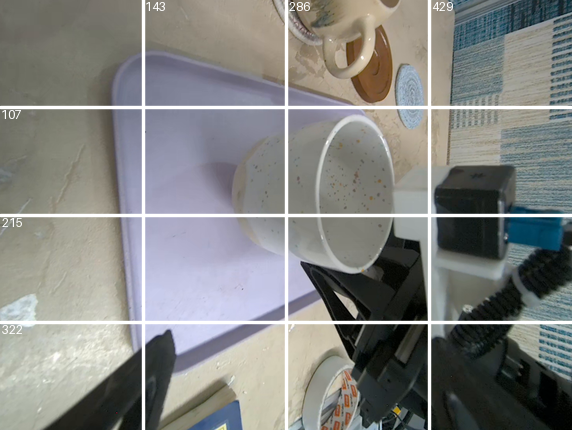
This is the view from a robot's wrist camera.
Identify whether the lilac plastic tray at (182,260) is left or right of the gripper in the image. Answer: Left, that's it.
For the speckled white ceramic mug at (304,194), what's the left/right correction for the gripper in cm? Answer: Maybe 0.4 cm to the right.
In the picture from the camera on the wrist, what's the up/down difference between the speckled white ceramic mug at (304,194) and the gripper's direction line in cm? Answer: It's 2.8 cm up.
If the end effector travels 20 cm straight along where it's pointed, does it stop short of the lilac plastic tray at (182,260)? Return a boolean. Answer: False
